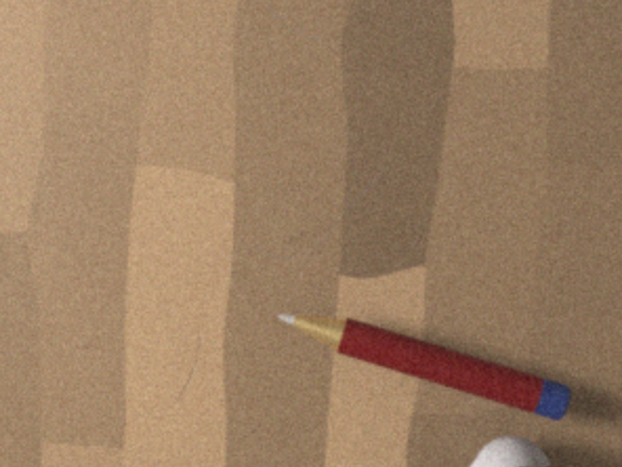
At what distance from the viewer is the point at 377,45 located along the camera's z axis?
25.8cm

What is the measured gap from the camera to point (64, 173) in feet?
0.898

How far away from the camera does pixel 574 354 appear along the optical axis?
25.9 cm

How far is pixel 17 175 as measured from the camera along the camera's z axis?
0.276 metres

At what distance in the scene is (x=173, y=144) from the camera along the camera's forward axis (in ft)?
0.881

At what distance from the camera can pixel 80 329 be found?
27.8 cm
